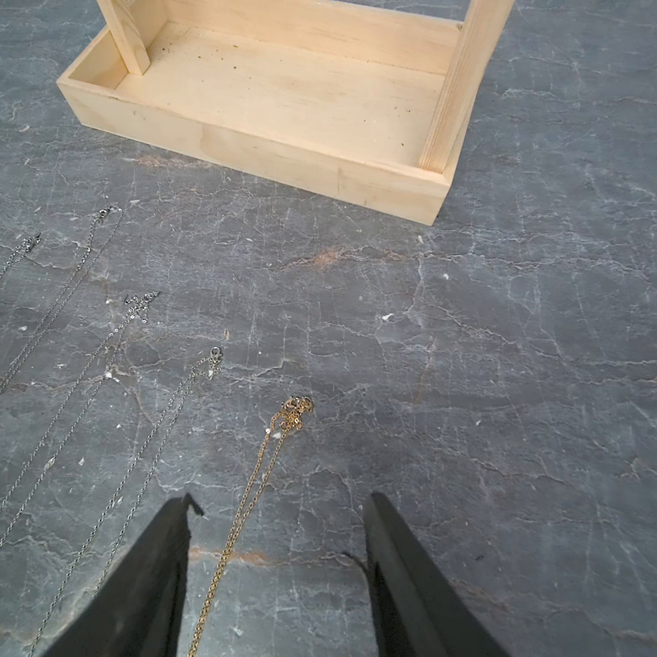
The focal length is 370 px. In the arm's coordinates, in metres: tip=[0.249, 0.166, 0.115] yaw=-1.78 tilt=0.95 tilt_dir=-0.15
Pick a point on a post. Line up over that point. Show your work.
Post: pixel (464, 62)
Going straight down, the gripper lands at: (294, 526)
Offset right in the picture: about 0.092 m
Offset up in the picture: about 0.194 m
Picture right, in the arm's axes = (cos(yaw), sin(yaw)) = (cos(-1.78), sin(-1.78)) = (-0.208, -0.978)
Picture up, in the arm's axes = (-sin(yaw), cos(yaw)) = (0.978, -0.208)
Move = offset right * picture right + offset up * picture up = 0.092 * (-0.208, -0.978) + 0.194 * (0.978, -0.208) = (0.171, -0.130) m
Goal = tip + move = (0.249, 0.166) + (0.171, -0.130) = (0.420, 0.036) m
Distance to move = sqrt(0.171^2 + (-0.130)^2) = 0.215 m
Lined up before the move (within 0.02 m)? 0.215 >= 0.02, so no
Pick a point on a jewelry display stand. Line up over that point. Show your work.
Jewelry display stand: pixel (318, 94)
Going straight down, the gripper lands at: (294, 526)
Offset right in the picture: about 0.025 m
Offset up in the picture: about 0.305 m
Picture right, in the arm's axes = (cos(yaw), sin(yaw)) = (cos(-1.78), sin(-1.78)) = (-0.208, -0.978)
Picture up, in the arm's axes = (-sin(yaw), cos(yaw)) = (0.978, -0.208)
Move = offset right * picture right + offset up * picture up = 0.025 * (-0.208, -0.978) + 0.305 * (0.978, -0.208) = (0.293, -0.088) m
Goal = tip + move = (0.249, 0.166) + (0.293, -0.088) = (0.542, 0.078) m
Distance to move = sqrt(0.293^2 + (-0.088)^2) = 0.306 m
Lined up before the move (within 0.02 m)? 0.306 >= 0.02, so no
